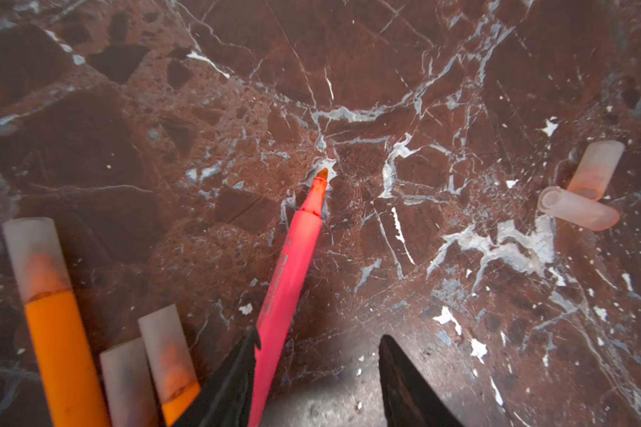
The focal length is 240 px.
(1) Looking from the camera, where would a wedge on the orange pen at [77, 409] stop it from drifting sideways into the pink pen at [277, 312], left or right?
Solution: Right
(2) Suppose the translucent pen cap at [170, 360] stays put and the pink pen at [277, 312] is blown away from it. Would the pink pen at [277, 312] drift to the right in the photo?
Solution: Yes
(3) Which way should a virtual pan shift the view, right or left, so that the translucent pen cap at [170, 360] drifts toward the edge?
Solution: Right
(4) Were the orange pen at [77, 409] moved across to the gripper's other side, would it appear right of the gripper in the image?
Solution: Yes
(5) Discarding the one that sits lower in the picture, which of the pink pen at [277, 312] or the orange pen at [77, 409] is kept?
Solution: The pink pen
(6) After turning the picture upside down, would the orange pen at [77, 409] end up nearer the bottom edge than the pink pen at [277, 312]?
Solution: No
